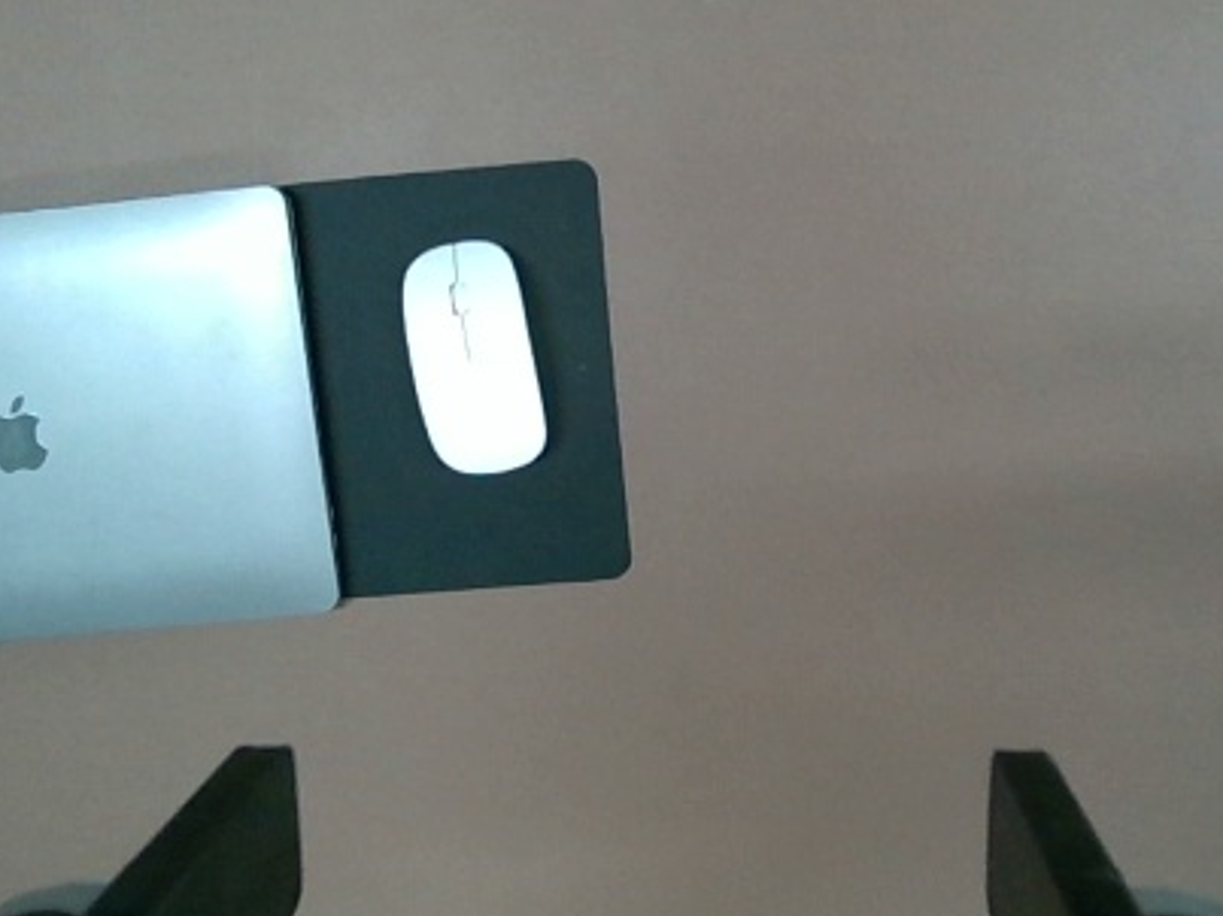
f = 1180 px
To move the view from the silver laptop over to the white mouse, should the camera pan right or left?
right

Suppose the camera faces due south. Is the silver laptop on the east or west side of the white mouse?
east

